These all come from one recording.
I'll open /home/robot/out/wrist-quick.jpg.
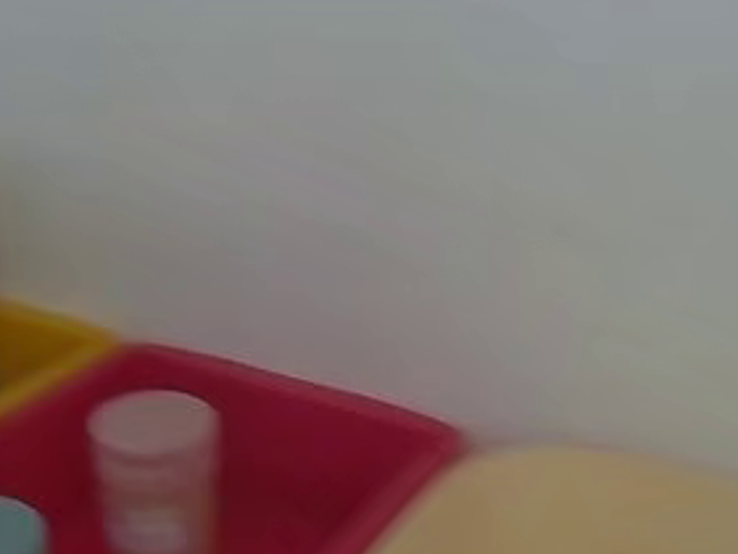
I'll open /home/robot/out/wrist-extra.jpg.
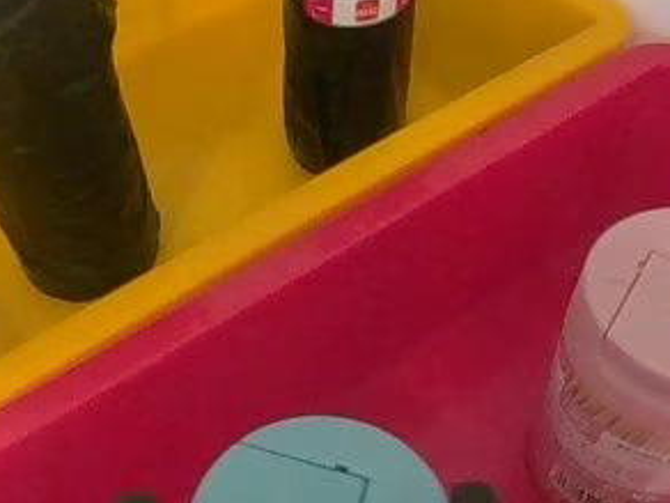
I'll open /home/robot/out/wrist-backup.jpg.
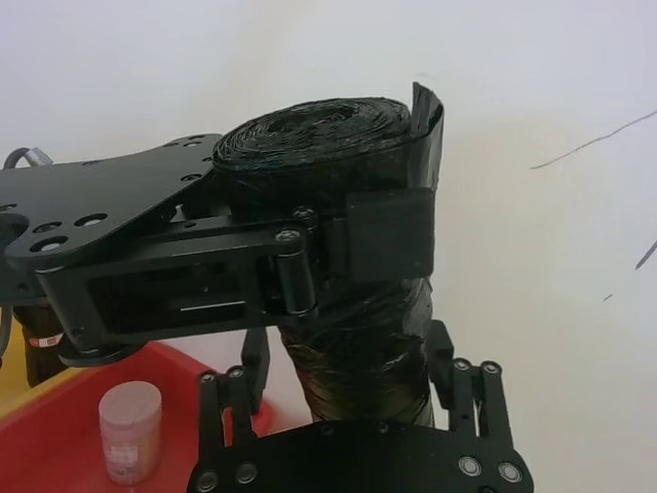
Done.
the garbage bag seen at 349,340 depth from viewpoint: 121 millimetres.
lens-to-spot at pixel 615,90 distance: 222 millimetres.
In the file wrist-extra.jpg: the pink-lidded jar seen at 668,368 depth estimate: 185 millimetres.
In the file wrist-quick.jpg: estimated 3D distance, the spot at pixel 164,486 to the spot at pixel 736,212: 227 millimetres.
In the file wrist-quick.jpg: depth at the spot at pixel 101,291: 512 millimetres.
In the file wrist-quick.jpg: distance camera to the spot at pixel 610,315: 402 millimetres.
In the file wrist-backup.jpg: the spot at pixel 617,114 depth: 225 millimetres.
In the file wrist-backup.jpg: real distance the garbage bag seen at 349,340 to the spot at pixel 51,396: 362 millimetres.
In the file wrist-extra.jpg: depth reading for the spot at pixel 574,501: 235 millimetres.
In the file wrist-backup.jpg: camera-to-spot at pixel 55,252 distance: 69 millimetres.
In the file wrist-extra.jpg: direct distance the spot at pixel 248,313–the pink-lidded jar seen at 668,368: 92 millimetres.
